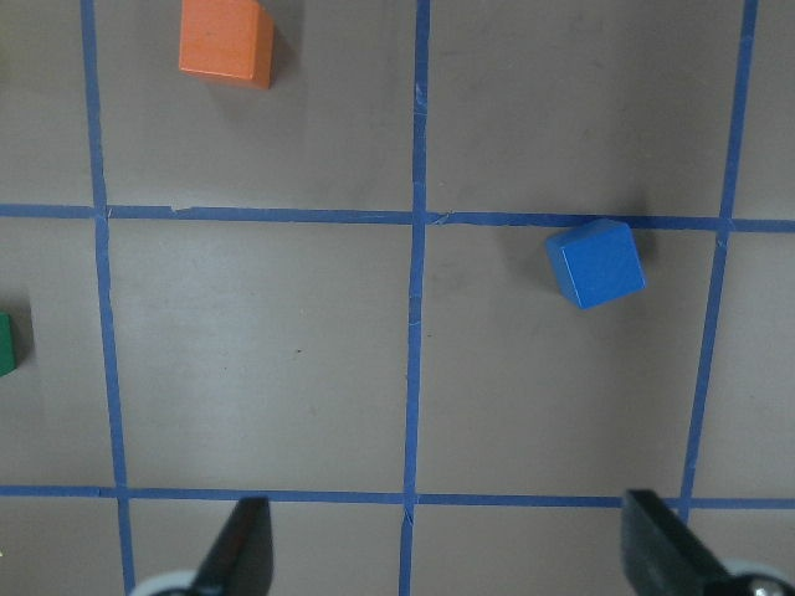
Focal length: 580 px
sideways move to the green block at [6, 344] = Left: 32.7 centimetres
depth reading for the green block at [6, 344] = 45.9 centimetres
